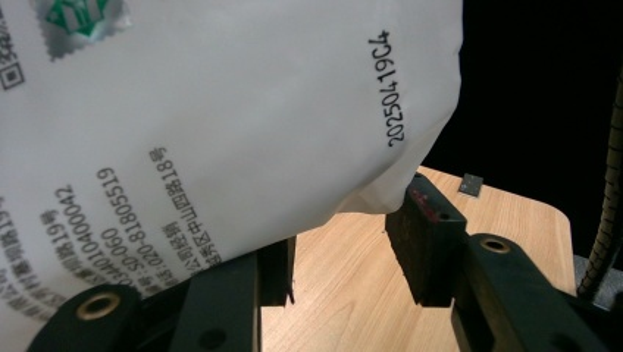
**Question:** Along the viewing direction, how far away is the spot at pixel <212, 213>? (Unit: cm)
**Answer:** 6.0

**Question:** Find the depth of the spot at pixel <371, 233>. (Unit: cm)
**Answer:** 28.2

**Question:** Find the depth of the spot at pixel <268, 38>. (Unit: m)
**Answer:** 0.052

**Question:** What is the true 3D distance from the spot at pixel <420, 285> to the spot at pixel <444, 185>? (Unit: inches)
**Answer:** 12.1

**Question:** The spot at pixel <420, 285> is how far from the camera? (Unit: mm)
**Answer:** 76

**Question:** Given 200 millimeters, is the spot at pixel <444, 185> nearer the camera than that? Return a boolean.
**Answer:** false

